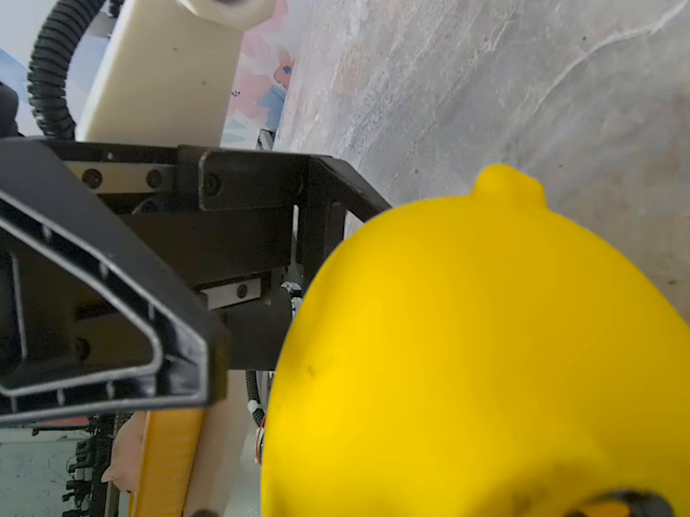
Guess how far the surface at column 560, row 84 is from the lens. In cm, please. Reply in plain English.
Looks like 16.7 cm.
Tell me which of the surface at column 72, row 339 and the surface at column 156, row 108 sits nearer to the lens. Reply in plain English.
The surface at column 72, row 339 is nearer.
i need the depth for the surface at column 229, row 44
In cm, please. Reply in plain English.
16.8 cm or so.
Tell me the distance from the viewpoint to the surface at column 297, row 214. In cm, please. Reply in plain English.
Approximately 21.3 cm.
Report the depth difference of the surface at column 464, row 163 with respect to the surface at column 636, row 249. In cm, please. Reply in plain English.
8.4 cm more distance.
